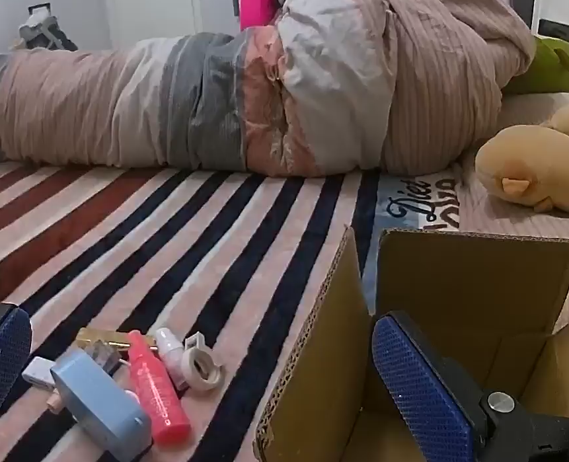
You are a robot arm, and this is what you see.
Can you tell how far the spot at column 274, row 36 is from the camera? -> 66.2 cm
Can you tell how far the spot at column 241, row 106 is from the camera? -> 65.5 cm
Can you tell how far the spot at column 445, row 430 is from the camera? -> 8.2 cm
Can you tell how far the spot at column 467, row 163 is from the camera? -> 65.5 cm
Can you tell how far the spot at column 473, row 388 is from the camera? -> 8.5 cm
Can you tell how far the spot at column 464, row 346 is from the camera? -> 25.5 cm
